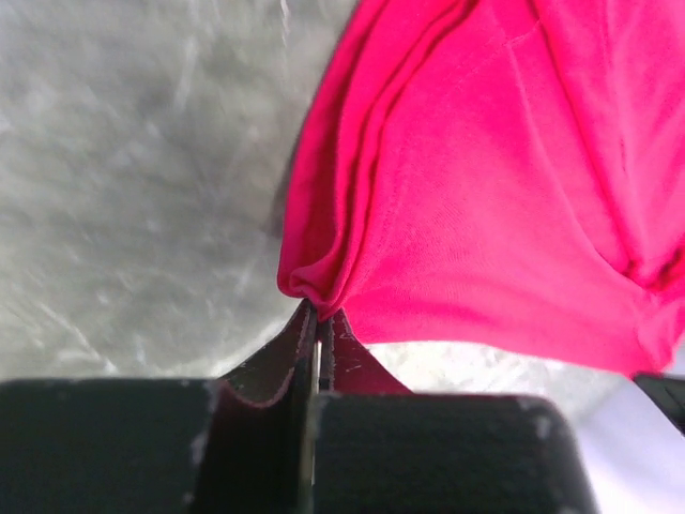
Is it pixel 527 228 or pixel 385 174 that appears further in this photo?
pixel 527 228

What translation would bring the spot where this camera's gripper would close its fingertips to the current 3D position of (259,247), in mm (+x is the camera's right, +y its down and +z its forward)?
(-27, -22, 19)

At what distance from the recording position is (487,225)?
217mm

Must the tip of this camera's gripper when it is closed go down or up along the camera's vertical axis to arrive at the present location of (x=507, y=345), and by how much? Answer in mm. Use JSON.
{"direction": "down", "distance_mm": 44}

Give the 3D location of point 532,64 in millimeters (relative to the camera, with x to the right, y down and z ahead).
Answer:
(81, -83, 176)

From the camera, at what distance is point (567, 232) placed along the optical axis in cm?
25.6

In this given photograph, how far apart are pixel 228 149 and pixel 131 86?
0.110ft

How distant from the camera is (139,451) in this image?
31 millimetres

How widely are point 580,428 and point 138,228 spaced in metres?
0.891

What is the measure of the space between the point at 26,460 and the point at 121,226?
0.119 meters

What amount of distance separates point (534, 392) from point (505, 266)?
12.29 inches

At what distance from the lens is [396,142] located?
16.3 cm

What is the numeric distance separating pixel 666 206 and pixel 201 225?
1.081 ft

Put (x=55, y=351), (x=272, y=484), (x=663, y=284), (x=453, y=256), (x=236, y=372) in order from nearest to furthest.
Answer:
(x=272, y=484) < (x=236, y=372) < (x=55, y=351) < (x=453, y=256) < (x=663, y=284)

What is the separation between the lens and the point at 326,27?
12.9 centimetres

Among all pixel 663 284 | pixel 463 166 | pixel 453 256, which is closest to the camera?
pixel 463 166

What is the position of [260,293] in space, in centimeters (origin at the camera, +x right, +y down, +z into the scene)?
(-3.5, 1.5, 18.4)

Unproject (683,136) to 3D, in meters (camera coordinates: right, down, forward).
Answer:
(0.216, -0.078, 0.262)

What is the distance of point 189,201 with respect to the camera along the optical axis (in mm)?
142

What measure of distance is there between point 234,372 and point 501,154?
16.4 centimetres

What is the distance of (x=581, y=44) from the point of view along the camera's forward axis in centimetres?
17.4

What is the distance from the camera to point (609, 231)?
28.7cm

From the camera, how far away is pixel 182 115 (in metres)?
0.125

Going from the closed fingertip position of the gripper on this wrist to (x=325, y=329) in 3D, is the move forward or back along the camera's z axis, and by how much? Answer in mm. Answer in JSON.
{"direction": "back", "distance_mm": 36}

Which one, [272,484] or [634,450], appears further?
[634,450]

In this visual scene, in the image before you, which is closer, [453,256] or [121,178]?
[121,178]

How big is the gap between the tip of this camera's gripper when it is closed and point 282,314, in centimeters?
5.4
